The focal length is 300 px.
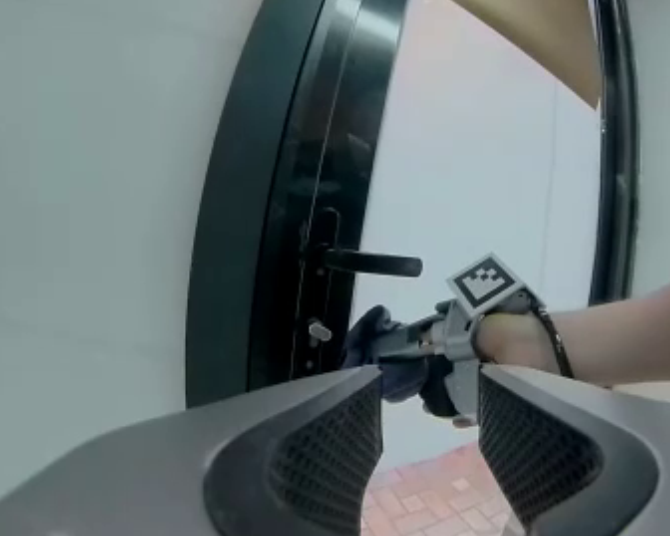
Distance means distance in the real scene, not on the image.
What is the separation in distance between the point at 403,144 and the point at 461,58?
210 mm

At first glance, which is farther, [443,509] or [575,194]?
[443,509]

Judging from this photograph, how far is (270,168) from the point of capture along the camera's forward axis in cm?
30.2

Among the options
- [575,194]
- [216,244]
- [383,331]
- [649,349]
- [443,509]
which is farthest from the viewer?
[443,509]

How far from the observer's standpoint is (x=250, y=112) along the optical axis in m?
0.287

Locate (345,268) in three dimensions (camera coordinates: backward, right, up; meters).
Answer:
(-0.337, 0.012, 0.000)

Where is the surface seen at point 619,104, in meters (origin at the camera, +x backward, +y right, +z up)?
(-0.568, 0.846, 0.503)

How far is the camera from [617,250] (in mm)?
601

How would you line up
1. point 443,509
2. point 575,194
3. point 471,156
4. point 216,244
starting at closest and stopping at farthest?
point 216,244 → point 471,156 → point 575,194 → point 443,509

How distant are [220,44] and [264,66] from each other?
0.064 meters

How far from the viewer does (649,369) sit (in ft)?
0.544

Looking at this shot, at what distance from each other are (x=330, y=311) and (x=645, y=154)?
3.296ft

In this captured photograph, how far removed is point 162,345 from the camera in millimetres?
318

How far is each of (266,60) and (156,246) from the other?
0.716 ft

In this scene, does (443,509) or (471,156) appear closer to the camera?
(471,156)

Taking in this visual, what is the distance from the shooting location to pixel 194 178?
0.994 feet

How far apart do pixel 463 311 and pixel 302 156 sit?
239 millimetres

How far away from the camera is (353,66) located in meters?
0.331

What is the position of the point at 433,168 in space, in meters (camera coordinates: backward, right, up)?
(-0.423, 0.146, 0.153)

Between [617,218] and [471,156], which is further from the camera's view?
[617,218]

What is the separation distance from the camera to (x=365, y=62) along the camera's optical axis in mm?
341

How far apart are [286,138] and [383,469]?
0.499 meters

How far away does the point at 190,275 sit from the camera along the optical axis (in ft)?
0.977
